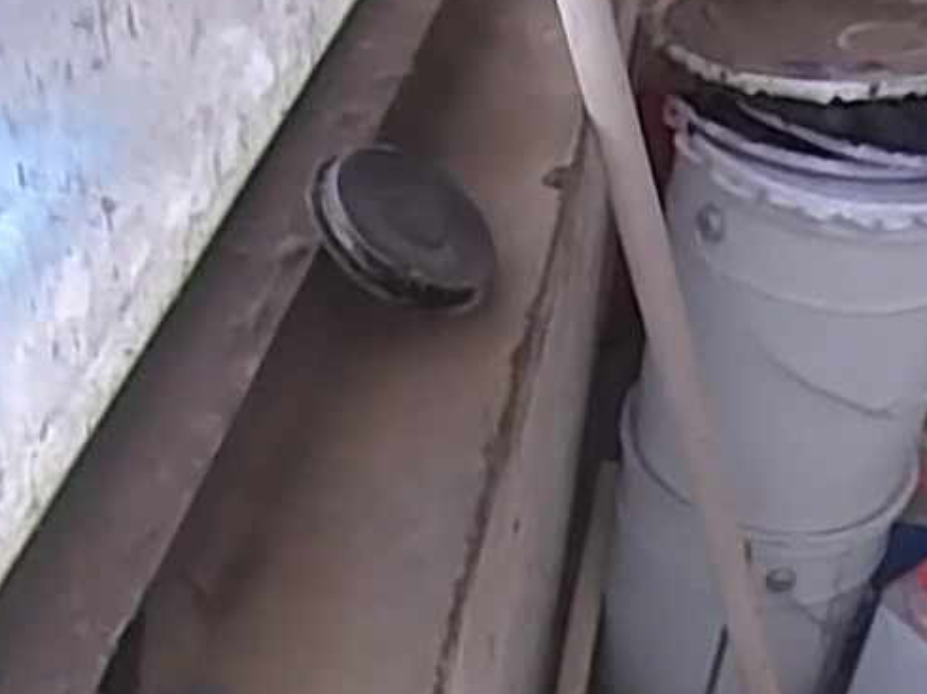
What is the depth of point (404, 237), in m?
0.59
